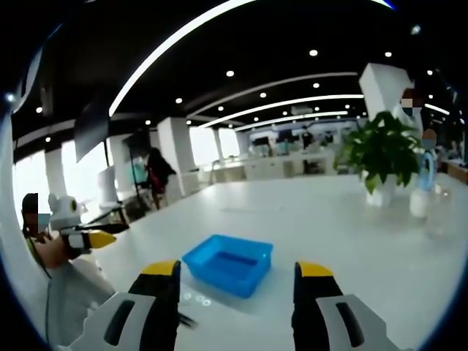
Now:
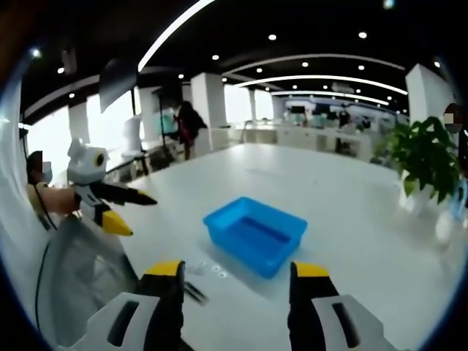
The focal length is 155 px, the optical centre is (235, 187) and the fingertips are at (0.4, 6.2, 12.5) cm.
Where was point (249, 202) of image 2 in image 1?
[221, 239]
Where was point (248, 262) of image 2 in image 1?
[227, 288]
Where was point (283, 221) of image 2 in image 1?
[251, 248]
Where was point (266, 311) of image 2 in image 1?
[250, 326]
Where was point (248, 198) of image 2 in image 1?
[219, 235]
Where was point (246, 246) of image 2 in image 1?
[222, 274]
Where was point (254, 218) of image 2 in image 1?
[227, 251]
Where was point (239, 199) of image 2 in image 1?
[211, 237]
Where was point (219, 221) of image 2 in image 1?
[196, 258]
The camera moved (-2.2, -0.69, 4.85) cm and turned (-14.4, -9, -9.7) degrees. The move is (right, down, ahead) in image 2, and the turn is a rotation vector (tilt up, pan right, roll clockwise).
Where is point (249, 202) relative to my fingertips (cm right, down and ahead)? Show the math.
Match in image 1: (221, 239)
Lens distortion: small
With the camera's turn undone = (221, 239) rotated by (14.4, 9, 9.7) degrees = (241, 197)
Disparity in x = 241 − 249 = -8 px, too small to triangulate
Depth ≈ 35.2 cm
Right of the camera = (x − centre x) × depth ÷ focal length = (249 − 235) × 35.2 ÷ 155 = 3.2 cm
Down from the camera = (y − centre y) × depth ÷ focal length = (202 − 187) × 35.2 ÷ 155 = 3.4 cm
From the fingertips = (right, down, depth) − fingertips = (3.2, 3.4, 35.2) − (0.4, 6.2, 12.5) = (2.8, -2.8, 22.7) cm
Would the fingertips close on that exact spot? no
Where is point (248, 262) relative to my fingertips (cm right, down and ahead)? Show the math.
Match in image 1: (227, 288)
Lens distortion: too large to triangulate
Depth ≈ 24.0 cm
Right of the camera ≈ 2.2 cm
Down from the camera ≈ 12.7 cm
From the fingertips = (right, down, depth) − fingertips = (2.2, 12.7, 24.0) − (0.4, 6.2, 12.5) = (1.8, 6.5, 11.5) cm
Would the fingertips close on that exact spot? no
